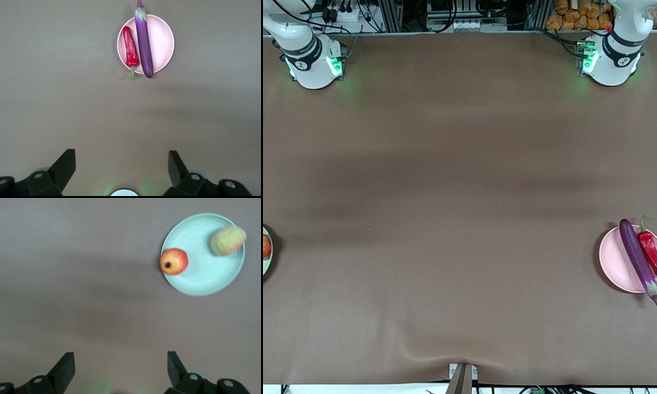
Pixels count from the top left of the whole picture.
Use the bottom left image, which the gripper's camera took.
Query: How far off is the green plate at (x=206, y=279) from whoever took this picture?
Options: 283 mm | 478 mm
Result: 478 mm
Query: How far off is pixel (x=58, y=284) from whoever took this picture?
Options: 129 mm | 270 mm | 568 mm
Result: 568 mm
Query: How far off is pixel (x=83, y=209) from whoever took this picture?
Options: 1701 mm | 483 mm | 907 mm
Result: 483 mm
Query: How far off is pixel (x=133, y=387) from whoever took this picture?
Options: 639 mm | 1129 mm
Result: 639 mm
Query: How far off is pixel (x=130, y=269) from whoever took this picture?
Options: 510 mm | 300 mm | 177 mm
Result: 510 mm
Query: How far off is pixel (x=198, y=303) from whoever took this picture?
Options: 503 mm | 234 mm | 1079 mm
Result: 503 mm
